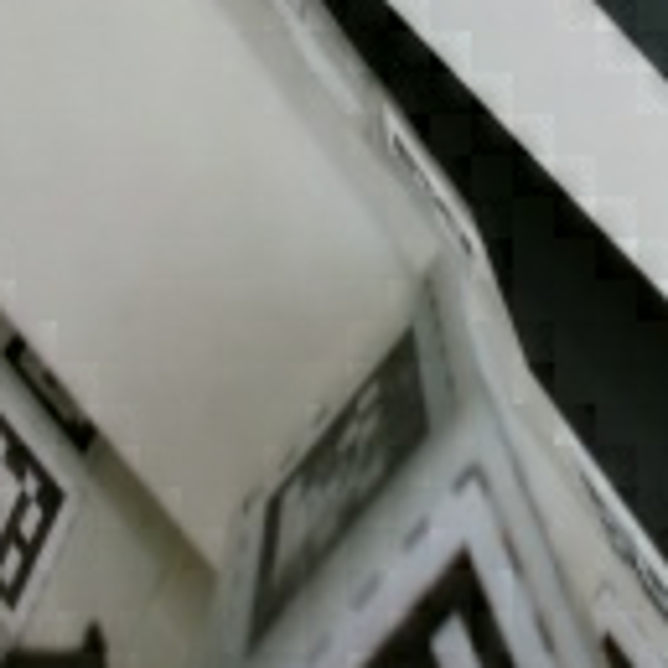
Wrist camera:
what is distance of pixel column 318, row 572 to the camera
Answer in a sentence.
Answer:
The estimated depth of pixel column 318, row 572 from the camera is 71 millimeters.
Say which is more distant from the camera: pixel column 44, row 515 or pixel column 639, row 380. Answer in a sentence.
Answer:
Of pixel column 44, row 515 and pixel column 639, row 380, the more remote from the camera is pixel column 639, row 380.
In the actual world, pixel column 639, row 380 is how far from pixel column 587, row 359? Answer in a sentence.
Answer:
The distance from pixel column 639, row 380 to pixel column 587, row 359 is 14 millimeters.
